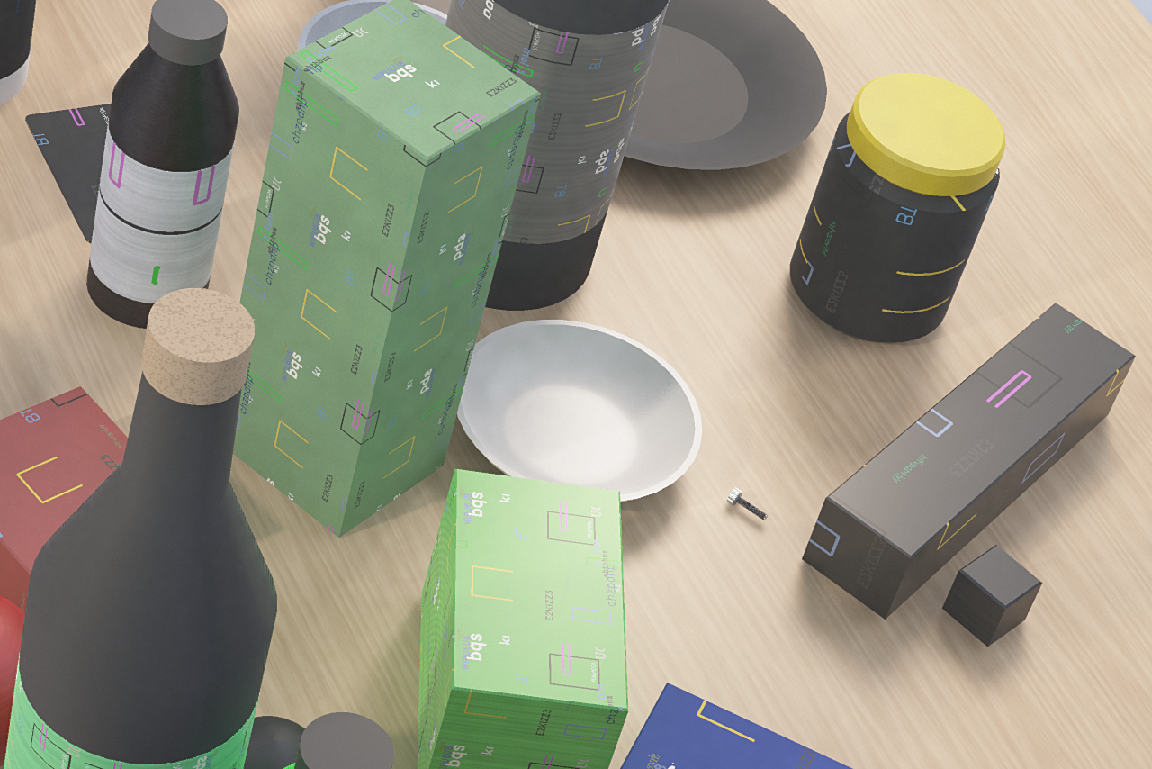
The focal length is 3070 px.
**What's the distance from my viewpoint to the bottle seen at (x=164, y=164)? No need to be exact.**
Approx. 1.2 meters.

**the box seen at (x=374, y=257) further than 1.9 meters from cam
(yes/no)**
No.

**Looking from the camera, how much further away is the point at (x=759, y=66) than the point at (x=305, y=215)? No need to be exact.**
Approx. 0.3 meters.

